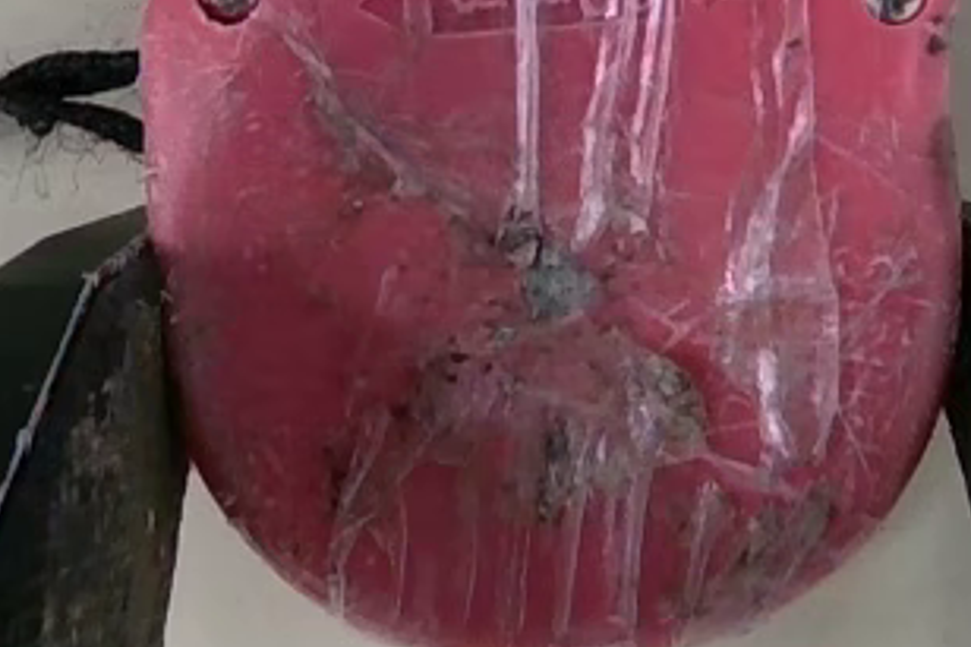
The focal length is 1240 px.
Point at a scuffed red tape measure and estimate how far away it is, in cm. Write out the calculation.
Position in the image: (553, 162)
Edges: (168, 277), (958, 233)
Span in pixels = √((958 - 168)² + (277 - 233)²) = 791 px
Actual span ≈ 5.5 cm
Distance from the camera = focal length · actual span / span in pixels = 1240 · 5.5 / 791 = 8.6 cm
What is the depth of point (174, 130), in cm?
8.5
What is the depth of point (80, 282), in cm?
7.8
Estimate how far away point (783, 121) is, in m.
0.09
